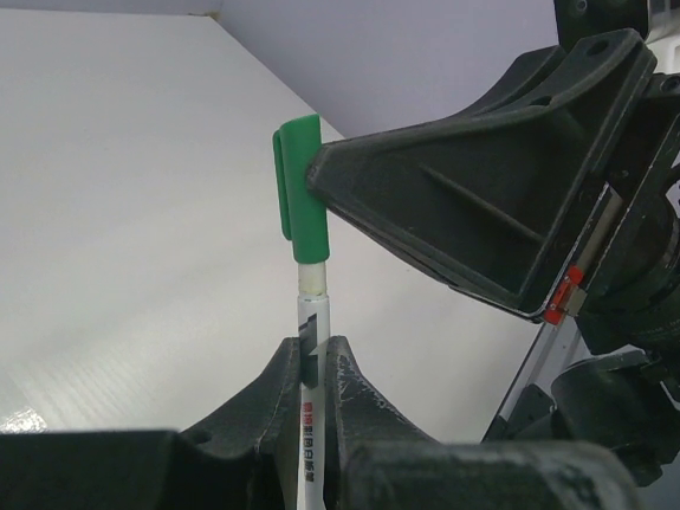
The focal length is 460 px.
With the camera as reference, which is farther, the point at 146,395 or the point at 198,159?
the point at 198,159

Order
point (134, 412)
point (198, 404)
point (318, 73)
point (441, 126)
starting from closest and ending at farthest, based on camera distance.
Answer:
point (441, 126) < point (134, 412) < point (198, 404) < point (318, 73)

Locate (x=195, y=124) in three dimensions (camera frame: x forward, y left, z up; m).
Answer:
(0.553, 0.173, 0.155)

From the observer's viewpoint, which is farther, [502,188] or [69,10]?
[69,10]

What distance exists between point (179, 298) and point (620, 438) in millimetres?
348

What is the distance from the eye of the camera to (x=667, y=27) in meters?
0.18

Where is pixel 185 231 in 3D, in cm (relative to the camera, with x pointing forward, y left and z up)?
(43.4, 14.6, 2.2)

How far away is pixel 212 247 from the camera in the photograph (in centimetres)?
43.5

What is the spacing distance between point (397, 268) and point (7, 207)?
0.38 metres

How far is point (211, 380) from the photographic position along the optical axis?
13.61 inches

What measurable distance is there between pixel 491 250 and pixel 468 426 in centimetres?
32.9

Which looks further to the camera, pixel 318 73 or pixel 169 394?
pixel 318 73

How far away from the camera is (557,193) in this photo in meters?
0.15

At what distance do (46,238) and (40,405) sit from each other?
0.14 meters

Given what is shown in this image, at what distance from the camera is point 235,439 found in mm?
71

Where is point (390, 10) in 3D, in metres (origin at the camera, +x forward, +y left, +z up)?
(0.642, -0.070, 0.338)

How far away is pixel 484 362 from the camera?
0.50 meters

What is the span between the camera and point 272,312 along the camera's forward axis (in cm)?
41.6

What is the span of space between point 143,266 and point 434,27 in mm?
484

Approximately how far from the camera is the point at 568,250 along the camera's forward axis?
0.15 m

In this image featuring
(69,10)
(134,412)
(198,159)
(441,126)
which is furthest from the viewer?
(69,10)

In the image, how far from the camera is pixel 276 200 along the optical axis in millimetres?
525

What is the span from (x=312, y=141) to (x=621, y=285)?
5.50 inches
